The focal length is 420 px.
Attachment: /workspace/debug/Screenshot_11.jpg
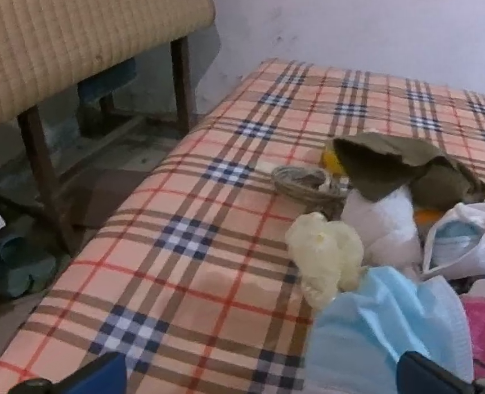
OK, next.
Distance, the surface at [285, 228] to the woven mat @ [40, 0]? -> approx. 620 millimetres
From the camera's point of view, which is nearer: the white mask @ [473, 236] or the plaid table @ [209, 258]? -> the white mask
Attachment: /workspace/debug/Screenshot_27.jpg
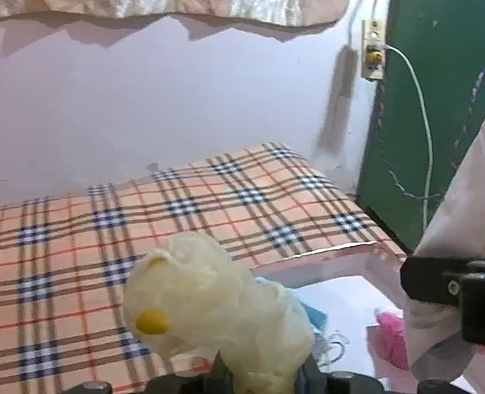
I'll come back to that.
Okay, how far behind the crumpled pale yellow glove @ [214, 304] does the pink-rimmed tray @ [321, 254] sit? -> approx. 338 millimetres
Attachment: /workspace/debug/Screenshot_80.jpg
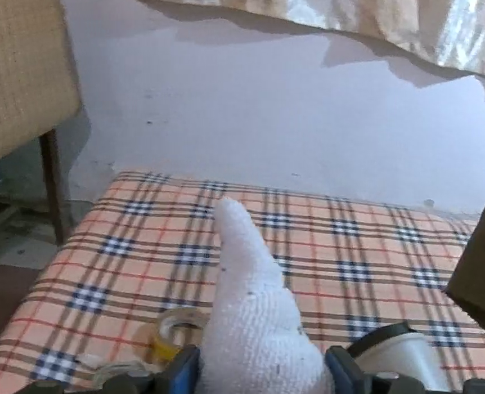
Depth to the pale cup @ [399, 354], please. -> approx. 285 millimetres
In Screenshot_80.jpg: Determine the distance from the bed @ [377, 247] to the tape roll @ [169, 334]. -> approx. 311 millimetres
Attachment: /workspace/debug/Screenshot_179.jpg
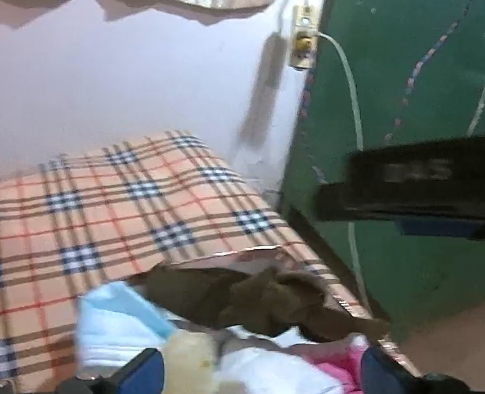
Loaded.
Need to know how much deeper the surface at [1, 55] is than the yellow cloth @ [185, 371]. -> approx. 554 millimetres
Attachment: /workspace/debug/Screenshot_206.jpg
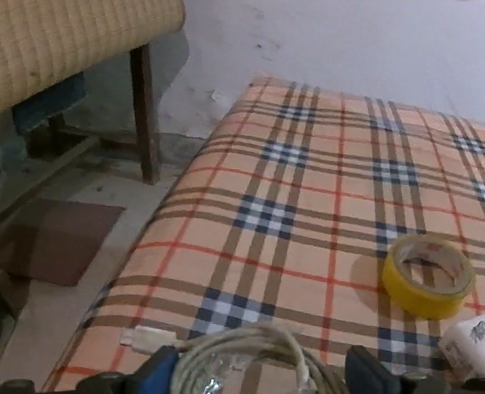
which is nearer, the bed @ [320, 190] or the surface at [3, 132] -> the bed @ [320, 190]
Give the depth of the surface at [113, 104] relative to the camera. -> approx. 1162 millimetres
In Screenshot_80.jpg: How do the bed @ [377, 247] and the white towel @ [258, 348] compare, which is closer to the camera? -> the white towel
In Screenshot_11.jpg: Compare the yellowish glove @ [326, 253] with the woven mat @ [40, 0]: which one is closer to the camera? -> the yellowish glove
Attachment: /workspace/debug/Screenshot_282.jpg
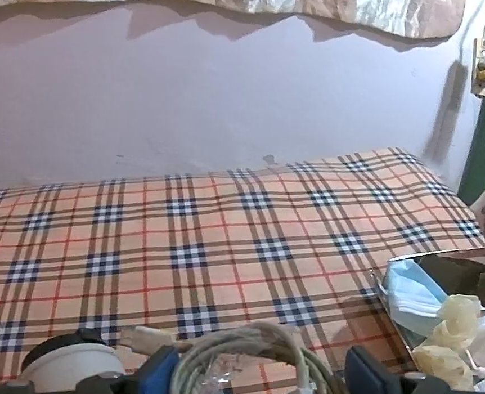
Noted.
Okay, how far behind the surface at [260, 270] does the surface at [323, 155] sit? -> approx. 705 millimetres
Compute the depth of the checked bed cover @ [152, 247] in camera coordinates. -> approx. 487 millimetres
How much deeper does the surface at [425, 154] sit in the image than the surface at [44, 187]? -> approx. 594 millimetres
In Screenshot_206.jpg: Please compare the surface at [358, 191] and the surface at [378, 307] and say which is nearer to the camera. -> the surface at [378, 307]
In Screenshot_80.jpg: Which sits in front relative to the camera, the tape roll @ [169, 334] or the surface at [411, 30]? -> the tape roll @ [169, 334]
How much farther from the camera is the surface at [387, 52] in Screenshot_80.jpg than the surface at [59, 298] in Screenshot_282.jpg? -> 570 millimetres
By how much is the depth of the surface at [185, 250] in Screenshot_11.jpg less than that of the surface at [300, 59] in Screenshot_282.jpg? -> 705 millimetres
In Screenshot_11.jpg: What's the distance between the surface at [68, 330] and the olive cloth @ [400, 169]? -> approx. 261 millimetres
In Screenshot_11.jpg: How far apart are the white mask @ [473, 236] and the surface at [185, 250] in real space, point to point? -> approx. 205 millimetres
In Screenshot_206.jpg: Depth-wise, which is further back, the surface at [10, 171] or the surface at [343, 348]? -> the surface at [10, 171]
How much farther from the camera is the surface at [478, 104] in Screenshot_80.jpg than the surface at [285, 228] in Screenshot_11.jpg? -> 657 millimetres
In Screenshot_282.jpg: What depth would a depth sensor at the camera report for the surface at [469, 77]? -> approx. 1083 millimetres
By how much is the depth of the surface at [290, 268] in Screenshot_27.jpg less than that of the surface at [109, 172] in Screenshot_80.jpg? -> 819 millimetres
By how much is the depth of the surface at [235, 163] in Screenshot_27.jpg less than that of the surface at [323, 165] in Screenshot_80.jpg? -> 464 millimetres
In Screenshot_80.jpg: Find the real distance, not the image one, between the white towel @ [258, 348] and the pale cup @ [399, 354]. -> approx. 211 millimetres
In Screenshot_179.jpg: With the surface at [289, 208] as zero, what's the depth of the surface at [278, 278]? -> approx. -984 millimetres
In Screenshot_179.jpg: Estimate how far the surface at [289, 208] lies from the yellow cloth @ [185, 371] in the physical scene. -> approx. 1074 millimetres
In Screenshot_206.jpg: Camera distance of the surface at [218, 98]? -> approx. 1106 millimetres
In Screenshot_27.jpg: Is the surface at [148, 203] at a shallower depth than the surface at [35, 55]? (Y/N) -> Y
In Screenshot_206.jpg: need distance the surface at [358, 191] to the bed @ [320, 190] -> approx. 32 millimetres
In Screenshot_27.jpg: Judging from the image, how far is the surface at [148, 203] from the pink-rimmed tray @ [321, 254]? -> approx. 247 millimetres
